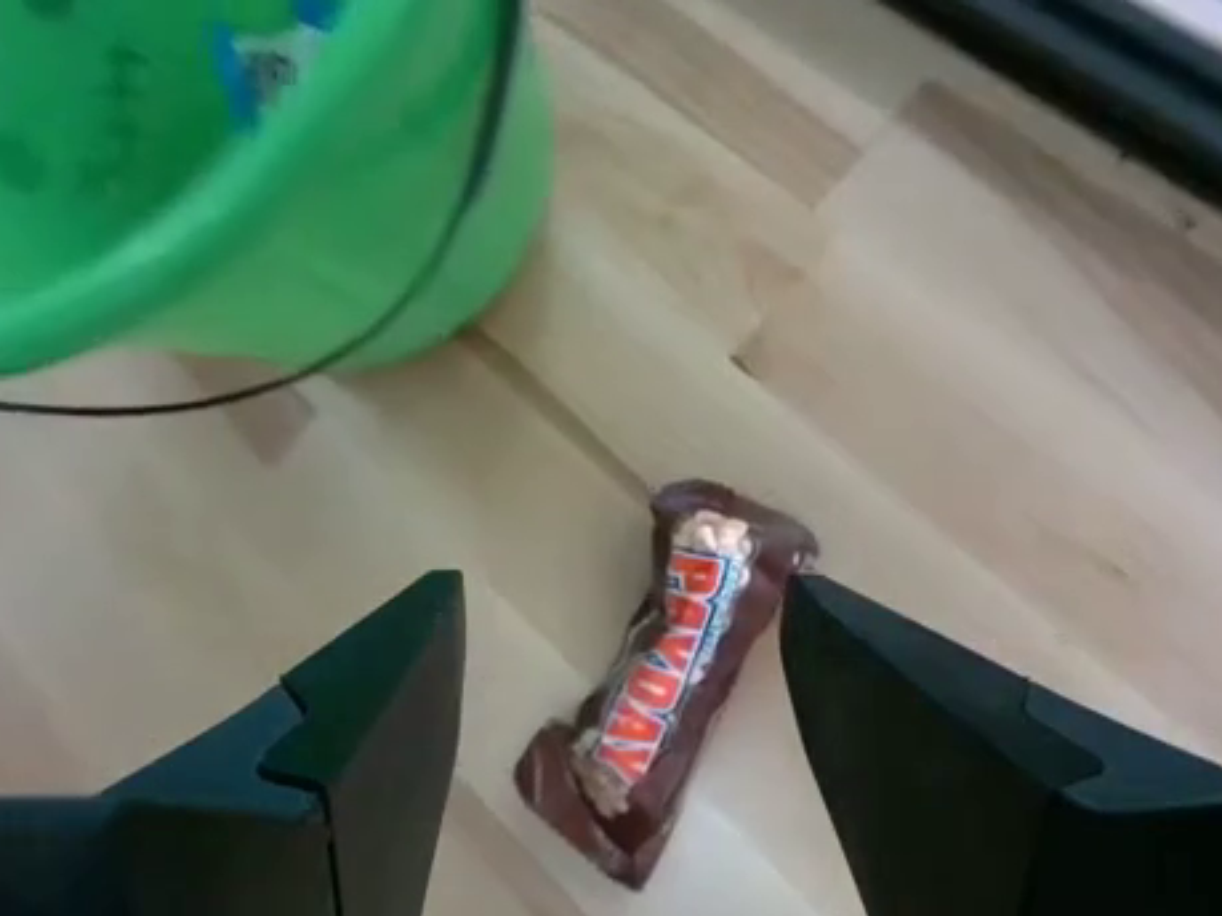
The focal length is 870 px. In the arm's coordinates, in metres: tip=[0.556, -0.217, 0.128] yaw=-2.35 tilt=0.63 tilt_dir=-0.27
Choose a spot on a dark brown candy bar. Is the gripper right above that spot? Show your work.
Dark brown candy bar: at (656, 685)
Where the gripper would land: (755, 625)
Offset right in the image ≈ -0.023 m
Offset up in the image ≈ -0.014 m
Image right, in the arm's axes = (cos(yaw), sin(yaw)) = (cos(-2.35), sin(-2.35)) = (-0.703, -0.711)
Image up, in the arm's axes = (-sin(yaw), cos(yaw)) = (0.711, -0.703)
Move = offset right × image right + offset up × image up = -0.023 × (-0.703, -0.711) + (-0.014) × (0.711, -0.703) = (0.006, 0.026) m
Goal = tip + move = (0.556, -0.217) + (0.006, 0.026) = (0.562, -0.191) m
Length of the move = √(0.006² + 0.026²) = 0.027 m
Lined up (within 0.02 m)? 0.027 ≥ 0.02, so no
